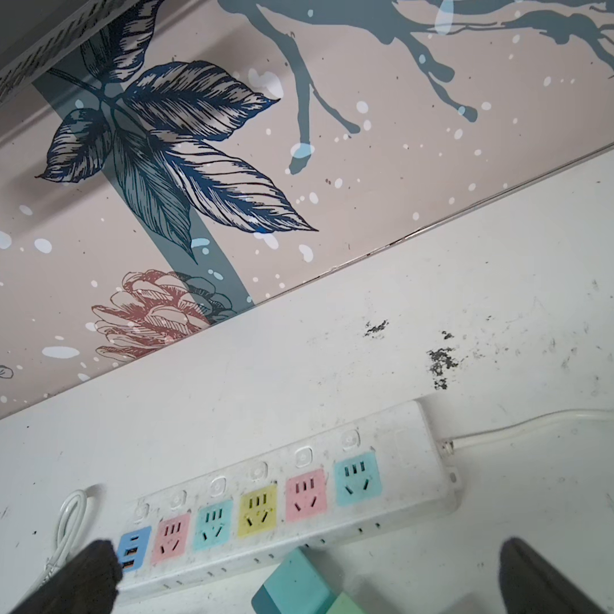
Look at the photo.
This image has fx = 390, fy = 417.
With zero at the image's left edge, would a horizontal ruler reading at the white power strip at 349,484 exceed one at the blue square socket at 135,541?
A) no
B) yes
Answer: B
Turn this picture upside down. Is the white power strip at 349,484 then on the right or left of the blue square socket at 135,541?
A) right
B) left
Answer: B
